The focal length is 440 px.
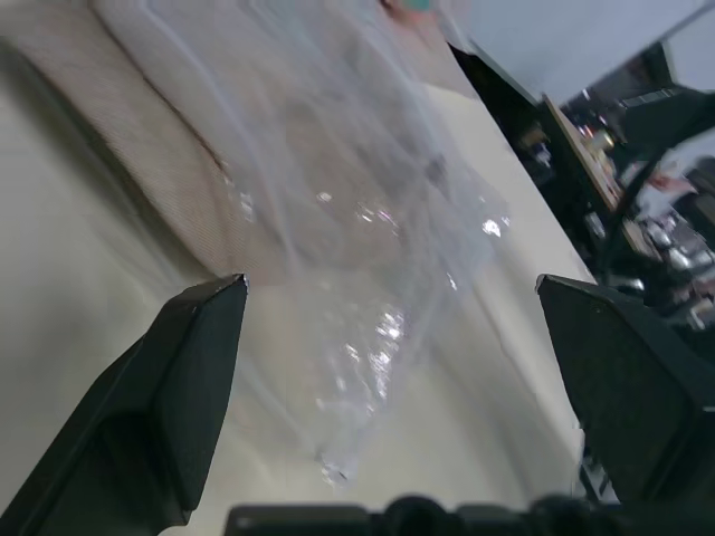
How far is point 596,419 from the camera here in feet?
0.257

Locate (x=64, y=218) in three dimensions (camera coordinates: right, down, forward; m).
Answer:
(-0.089, -0.016, 0.133)

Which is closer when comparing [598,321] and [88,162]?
[598,321]

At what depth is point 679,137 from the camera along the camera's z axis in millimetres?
187

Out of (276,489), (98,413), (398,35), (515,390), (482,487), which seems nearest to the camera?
(98,413)

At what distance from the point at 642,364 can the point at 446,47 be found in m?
0.711

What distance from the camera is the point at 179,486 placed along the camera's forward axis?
0.067 meters

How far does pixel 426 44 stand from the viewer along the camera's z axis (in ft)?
1.936

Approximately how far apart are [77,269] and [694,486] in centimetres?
15.0

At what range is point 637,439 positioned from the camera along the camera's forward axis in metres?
0.068

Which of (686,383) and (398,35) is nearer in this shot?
(686,383)

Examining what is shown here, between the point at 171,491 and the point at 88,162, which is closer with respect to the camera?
the point at 171,491

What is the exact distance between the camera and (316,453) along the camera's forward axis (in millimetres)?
157

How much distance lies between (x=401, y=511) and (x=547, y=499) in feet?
0.063

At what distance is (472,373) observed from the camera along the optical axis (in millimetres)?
273

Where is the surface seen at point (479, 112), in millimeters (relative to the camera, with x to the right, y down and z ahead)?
(181, -231, 636)

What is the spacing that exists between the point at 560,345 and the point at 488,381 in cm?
20.3

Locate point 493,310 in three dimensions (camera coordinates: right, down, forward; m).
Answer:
(0.107, 0.032, 0.341)

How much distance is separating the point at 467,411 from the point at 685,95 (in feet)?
0.606

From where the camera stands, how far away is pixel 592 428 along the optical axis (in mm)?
80

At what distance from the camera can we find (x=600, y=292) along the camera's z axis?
3.30 inches

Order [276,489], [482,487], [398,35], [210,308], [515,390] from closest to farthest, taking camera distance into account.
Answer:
[210,308] < [276,489] < [482,487] < [515,390] < [398,35]
